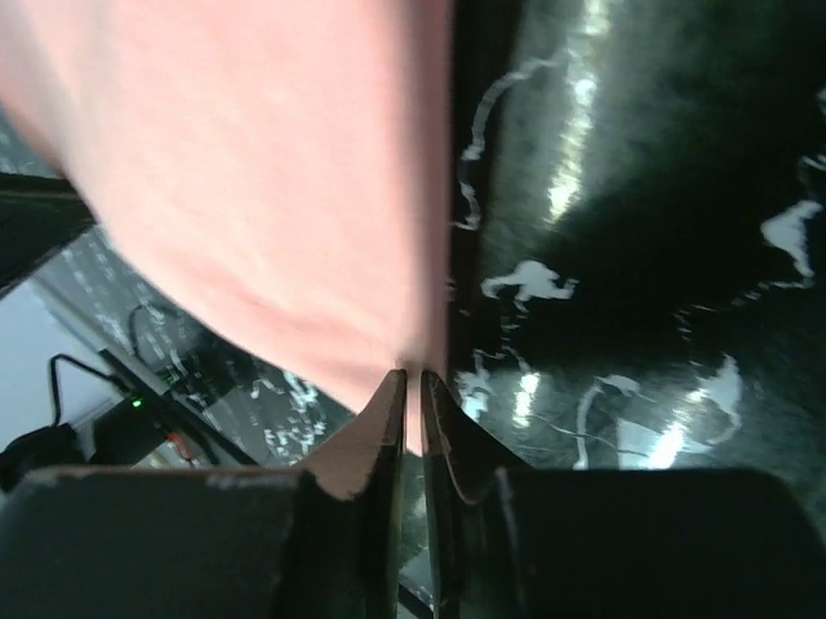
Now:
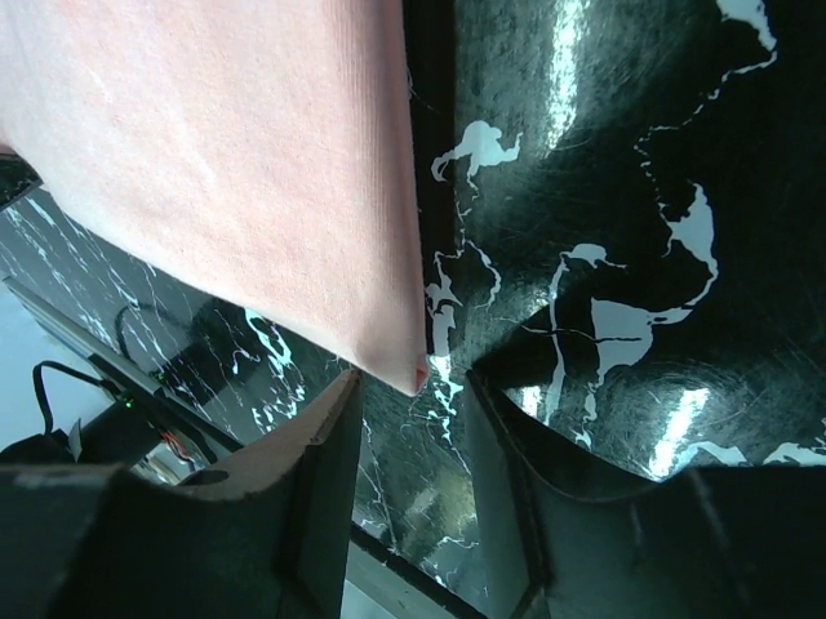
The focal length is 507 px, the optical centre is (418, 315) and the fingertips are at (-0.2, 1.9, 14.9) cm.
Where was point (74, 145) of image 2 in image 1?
[131, 205]
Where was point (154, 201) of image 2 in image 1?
[202, 266]
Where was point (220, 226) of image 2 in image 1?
[265, 298]
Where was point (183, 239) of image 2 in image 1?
[227, 301]
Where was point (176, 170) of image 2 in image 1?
[227, 250]
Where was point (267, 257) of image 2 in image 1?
[309, 328]
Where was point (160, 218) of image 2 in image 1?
[206, 280]
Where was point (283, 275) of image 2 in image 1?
[322, 345]
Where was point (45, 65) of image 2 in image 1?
[118, 145]
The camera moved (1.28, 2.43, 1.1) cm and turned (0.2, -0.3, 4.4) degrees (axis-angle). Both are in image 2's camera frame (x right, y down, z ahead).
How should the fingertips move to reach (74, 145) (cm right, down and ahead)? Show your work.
Match in image 1: (131, 205)
Lens distortion: small
Without the rotation = (131, 205) rotated by (-0.2, 0.3, -4.4) degrees = (127, 229)
Disparity in y = 229 - 145 = 84 px
Pixels from centre = 229 - 315 = -86 px
Depth = (focal length * move down - pixels from centre * move ahead) / disparity = (507 * 2.43 - (-86) * 1.1) / 84 = (1232.01 - (-94.6)) / 84 = 1326.61 / 84 = 15.8 cm
Right of the camera ~ -10.9 cm
Down from the camera ~ -5.3 cm
From the fingertips = (right, down, depth) - fingertips = (-10.9, -5.3, 15.8) - (-0.2, 1.9, 14.9) = (-10.7, -7.2, 0.9) cm
If I closed now, would that point be between the fingertips? no
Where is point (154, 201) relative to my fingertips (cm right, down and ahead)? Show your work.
Match in image 1: (202, 266)
Lens distortion: small
Without the rotation = (202, 266) rotated by (-0.2, 0.3, -4.4) degrees = (202, 284)
Disparity in y = 284 - 201 = 83 px
Pixels from centre = 284 - 315 = -31 px
Depth = (focal length * move down - pixels from centre * move ahead) / disparity = (507 * 2.43 - (-31) * 1.1) / 83 = (1232.01 - (-34.1)) / 83 = 1266.11 / 83 = 15.3 cm
Right of the camera = (x - centre x) * depth / focal length = (154 - 418) * 15.3 / 507 = -8.0 cm
Down from the camera = (y - centre y) * depth / focal length = (201 - 315) * 15.3 / 507 = -3.4 cm
From the fingertips = (right, down, depth) - fingertips = (-8.0, -3.4, 15.3) - (-0.2, 1.9, 14.9) = (-7.8, -5.3, 0.4) cm
If I closed now, would that point be between the fingertips? no
